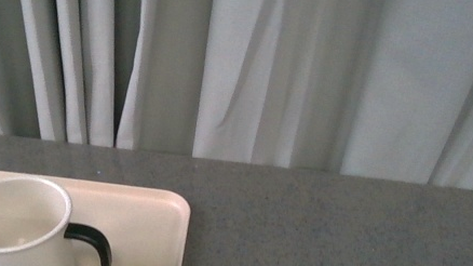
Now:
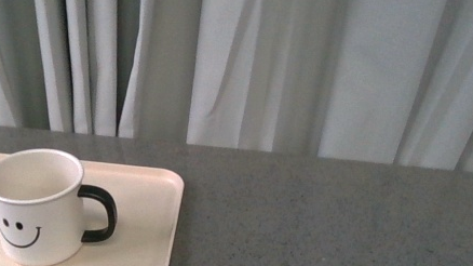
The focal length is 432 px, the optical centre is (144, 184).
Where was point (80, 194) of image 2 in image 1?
[67, 235]
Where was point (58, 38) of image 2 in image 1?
[48, 37]
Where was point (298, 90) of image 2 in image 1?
[321, 99]
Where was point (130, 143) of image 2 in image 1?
[129, 155]
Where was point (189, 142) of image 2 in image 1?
[196, 155]
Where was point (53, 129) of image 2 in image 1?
[44, 137]
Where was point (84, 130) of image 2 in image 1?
[78, 139]
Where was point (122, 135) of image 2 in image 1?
[120, 146]
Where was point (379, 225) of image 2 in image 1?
[417, 262]
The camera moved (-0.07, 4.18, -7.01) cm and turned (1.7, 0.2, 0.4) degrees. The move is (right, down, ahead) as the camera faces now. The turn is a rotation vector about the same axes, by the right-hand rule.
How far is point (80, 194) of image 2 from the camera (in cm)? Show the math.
Match in image 1: (67, 235)
Lens distortion: small
Corrected for the turn = (67, 235) rotated by (-1.7, -0.2, -0.4) degrees = (66, 249)
Disparity in y = 249 - 194 = 55 px
Pixels from centre = 249 - 184 = 65 px
Depth = (focal length * move down - pixels from centre * move ahead) / disparity = (432 * 4.18 - 65 * (-7.01)) / 55 = (1805.76 - (-455.65)) / 55 = 2261.41 / 55 = 41.1 cm
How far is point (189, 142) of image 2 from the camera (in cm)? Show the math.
Match in image 1: (196, 155)
Lens distortion: small
Corrected for the turn = (196, 155) rotated by (-1.7, -0.2, -0.4) degrees = (194, 168)
Disparity in y = 168 - 142 = 26 px
Pixels from centre = 168 - 184 = -16 px
Depth = (focal length * move down - pixels from centre * move ahead) / disparity = (432 * 4.18 - (-16) * (-7.01)) / 26 = (1805.76 - 112.16) / 26 = 1693.6 / 26 = 65.1 cm
